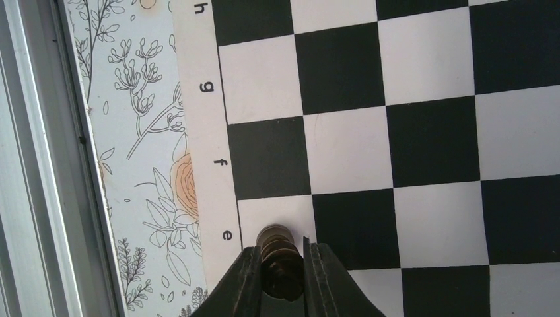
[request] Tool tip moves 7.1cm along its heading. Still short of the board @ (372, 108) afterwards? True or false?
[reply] False
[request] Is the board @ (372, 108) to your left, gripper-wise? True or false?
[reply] False
